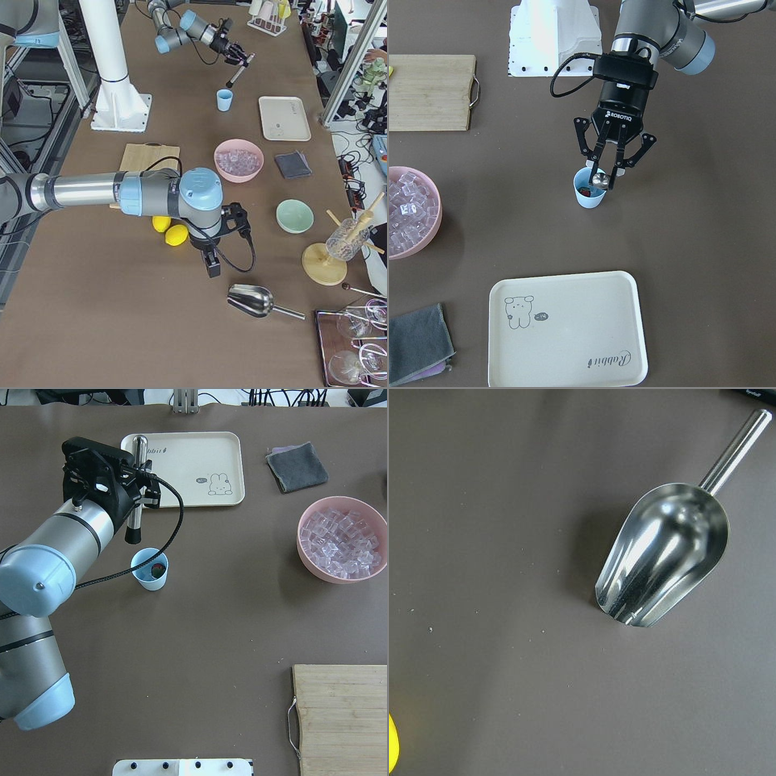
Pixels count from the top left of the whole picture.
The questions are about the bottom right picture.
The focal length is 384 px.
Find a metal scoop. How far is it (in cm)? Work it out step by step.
Pixel: (663, 554)
Endpoints: (647, 492), (728, 534)
Span in pixels = √((728 − 647)² + (534 − 492)²) = 91 px
Real span ≈ 8.6 cm
Depth = focal length × real span / span in pixels = 384 × 8.6 / 91 = 36.3 cm
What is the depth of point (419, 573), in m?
0.392
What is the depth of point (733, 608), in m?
0.403
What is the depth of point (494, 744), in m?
0.386
